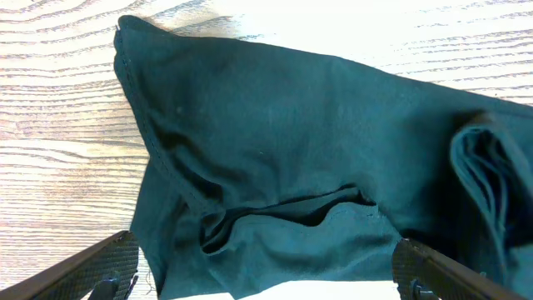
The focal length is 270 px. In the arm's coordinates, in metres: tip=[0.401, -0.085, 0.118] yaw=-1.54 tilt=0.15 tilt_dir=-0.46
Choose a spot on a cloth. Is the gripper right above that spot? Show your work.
Cloth: at (325, 157)
Where the gripper would land: (255, 149)
Offset right in the image ≈ 0.053 m
Offset up in the image ≈ -0.007 m
Image right, in the arm's axes = (cos(yaw), sin(yaw)) = (cos(-1.54), sin(-1.54)) = (0.031, -1.000)
Image up, in the arm's axes = (-sin(yaw), cos(yaw)) = (1.000, 0.031)
Move = offset right × image right + offset up × image up = 0.053 × (0.031, -1.000) + (-0.007) × (1.000, 0.031) = (-0.005, -0.053) m
Target = tip + move = (0.401, -0.085) + (-0.005, -0.053) = (0.396, -0.138) m
Length of the move = √((-0.005)² + (-0.053)²) = 0.053 m
Lined up (within 0.02 m)? 0.053 ≥ 0.02, so no
